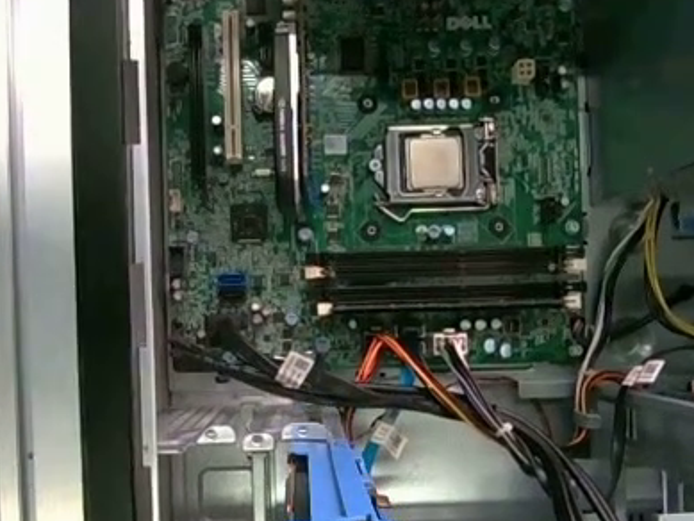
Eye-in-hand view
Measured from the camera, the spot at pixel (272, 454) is 27.3 cm away.
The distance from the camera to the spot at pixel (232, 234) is 41.2 cm.
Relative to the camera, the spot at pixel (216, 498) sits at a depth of 41.3 cm.
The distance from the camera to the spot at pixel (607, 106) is 41.8 cm.
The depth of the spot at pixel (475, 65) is 43.1 cm.
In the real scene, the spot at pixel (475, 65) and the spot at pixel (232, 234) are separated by 17.4 cm, point to point.
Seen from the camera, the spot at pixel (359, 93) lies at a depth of 42.6 cm.
